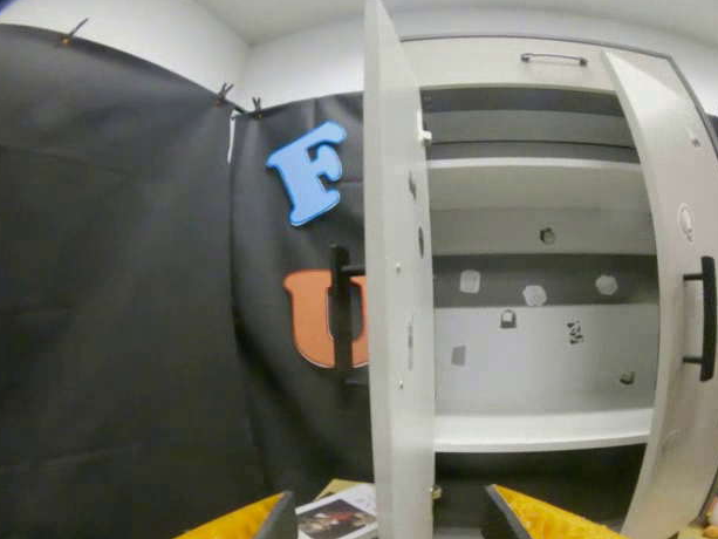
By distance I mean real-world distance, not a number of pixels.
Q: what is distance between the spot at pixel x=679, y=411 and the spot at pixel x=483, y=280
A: The spot at pixel x=679, y=411 and the spot at pixel x=483, y=280 are 45.9 centimetres apart.
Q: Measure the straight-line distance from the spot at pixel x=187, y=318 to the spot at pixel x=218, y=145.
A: As the crow flies, the spot at pixel x=187, y=318 to the spot at pixel x=218, y=145 is 58.3 centimetres.
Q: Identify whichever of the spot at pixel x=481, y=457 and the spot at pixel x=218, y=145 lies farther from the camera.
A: Between the spot at pixel x=481, y=457 and the spot at pixel x=218, y=145, the one lying at greater depth is the spot at pixel x=218, y=145.
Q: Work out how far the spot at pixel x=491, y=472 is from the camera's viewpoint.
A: The estimated depth of the spot at pixel x=491, y=472 from the camera is 62.2 centimetres.
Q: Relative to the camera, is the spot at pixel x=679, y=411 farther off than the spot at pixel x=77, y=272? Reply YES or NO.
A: NO
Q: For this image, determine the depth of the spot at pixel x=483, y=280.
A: The spot at pixel x=483, y=280 is at a depth of 70.0 centimetres.
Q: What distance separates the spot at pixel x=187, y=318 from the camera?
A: Seen from the camera, the spot at pixel x=187, y=318 lies at a depth of 88.8 centimetres.
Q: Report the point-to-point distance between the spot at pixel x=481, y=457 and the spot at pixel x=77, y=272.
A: The distance separating the spot at pixel x=481, y=457 and the spot at pixel x=77, y=272 is roughly 95.3 centimetres.
